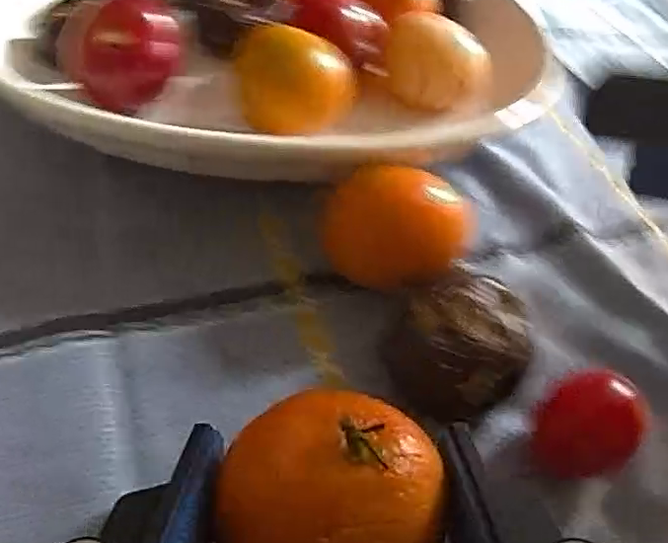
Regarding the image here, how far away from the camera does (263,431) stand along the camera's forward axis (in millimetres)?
101

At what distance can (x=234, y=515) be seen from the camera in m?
0.095

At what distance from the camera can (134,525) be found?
3.29 inches

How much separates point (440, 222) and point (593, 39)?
285 mm

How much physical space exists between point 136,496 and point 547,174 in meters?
0.204

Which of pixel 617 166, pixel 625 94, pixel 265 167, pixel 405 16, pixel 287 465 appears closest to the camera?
pixel 287 465

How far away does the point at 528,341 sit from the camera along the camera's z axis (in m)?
0.152

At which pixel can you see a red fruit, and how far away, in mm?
(587,423), 131 mm

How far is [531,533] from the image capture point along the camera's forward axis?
0.082 m

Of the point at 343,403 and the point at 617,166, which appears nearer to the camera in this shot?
the point at 343,403

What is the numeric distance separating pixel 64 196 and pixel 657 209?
0.235m

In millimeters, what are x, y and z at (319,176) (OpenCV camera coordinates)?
(-4, -28, 175)

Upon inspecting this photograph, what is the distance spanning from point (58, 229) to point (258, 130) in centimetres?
7.1

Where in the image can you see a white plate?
(493, 106)

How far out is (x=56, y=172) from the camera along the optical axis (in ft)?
0.628

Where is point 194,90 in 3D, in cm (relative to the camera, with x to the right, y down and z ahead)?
(-5.3, -6.9, 22.0)

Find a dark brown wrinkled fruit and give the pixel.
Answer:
(457, 347)

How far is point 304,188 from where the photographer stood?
0.204m

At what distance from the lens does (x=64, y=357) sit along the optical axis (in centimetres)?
14.6

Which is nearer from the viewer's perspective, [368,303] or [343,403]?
[343,403]
